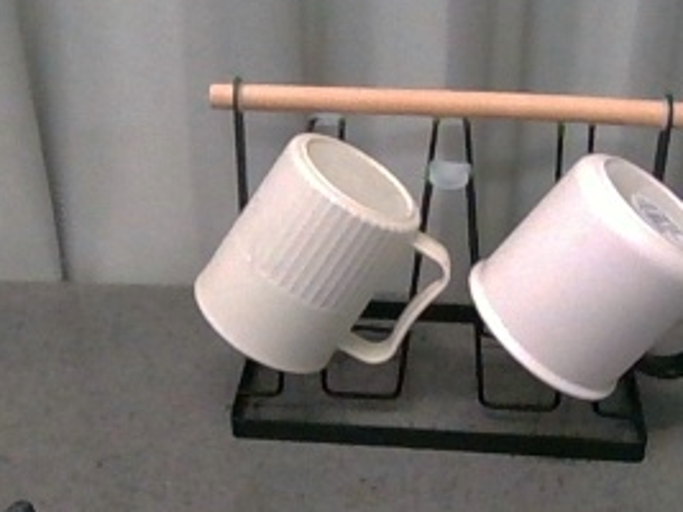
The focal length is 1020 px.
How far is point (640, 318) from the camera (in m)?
0.47
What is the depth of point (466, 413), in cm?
57.2
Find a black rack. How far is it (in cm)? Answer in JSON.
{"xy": [410, 403], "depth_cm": 57.9}
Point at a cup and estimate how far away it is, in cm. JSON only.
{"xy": [331, 224], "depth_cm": 47.1}
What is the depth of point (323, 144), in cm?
50.6
